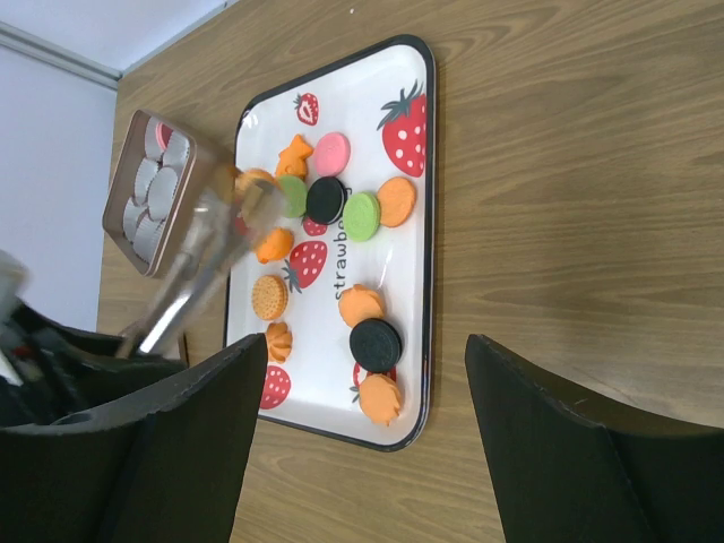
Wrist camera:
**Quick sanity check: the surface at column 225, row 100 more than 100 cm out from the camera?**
nope

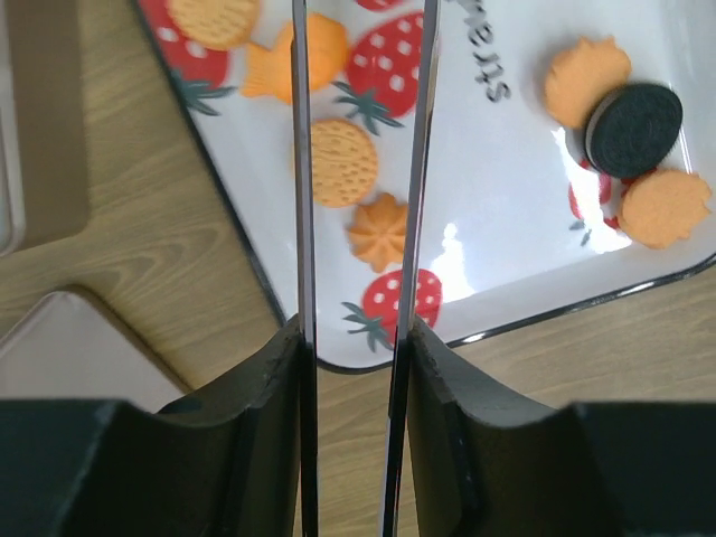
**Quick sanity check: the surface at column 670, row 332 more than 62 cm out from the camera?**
nope

